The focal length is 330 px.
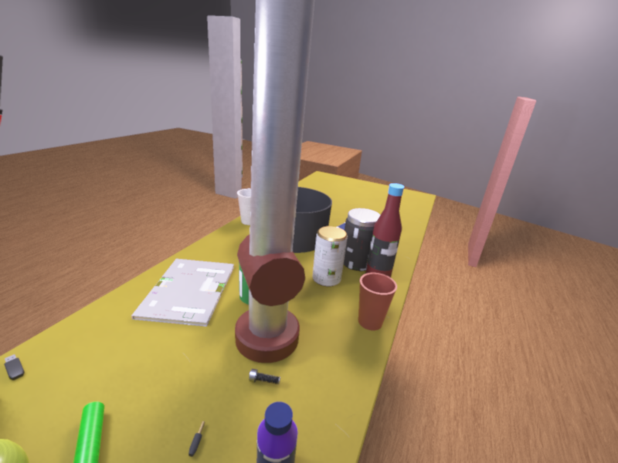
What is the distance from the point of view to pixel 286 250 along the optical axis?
0.484 m

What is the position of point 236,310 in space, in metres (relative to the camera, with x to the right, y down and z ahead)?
(-0.141, 0.155, 0.649)

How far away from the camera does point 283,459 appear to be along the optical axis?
14.05 inches

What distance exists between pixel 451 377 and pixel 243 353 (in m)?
1.342

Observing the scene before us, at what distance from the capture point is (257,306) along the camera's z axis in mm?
519

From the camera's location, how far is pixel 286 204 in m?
0.447

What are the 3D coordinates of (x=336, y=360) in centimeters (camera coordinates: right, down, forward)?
(4.6, 21.7, 55.8)

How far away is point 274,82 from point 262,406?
16.90 inches

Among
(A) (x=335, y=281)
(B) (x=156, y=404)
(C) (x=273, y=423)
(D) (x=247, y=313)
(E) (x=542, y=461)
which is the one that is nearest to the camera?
(C) (x=273, y=423)

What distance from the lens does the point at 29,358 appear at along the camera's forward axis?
1.681 ft

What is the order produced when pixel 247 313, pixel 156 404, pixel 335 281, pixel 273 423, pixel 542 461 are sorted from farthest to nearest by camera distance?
pixel 542 461, pixel 335 281, pixel 247 313, pixel 156 404, pixel 273 423

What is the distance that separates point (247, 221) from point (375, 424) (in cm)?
95.3

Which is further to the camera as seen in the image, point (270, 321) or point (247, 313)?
point (247, 313)

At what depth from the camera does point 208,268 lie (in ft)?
2.471

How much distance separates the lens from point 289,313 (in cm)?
60.1

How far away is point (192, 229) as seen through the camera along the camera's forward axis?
263.8 centimetres

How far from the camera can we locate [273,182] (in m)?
0.427

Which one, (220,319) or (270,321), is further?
(220,319)

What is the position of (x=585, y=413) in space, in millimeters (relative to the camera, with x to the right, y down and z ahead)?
(1184, 780, 1425)

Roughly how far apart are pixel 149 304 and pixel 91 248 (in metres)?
2.026

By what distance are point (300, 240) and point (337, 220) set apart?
0.262 m

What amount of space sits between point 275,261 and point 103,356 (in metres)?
0.326

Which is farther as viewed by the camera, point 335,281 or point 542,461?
point 542,461
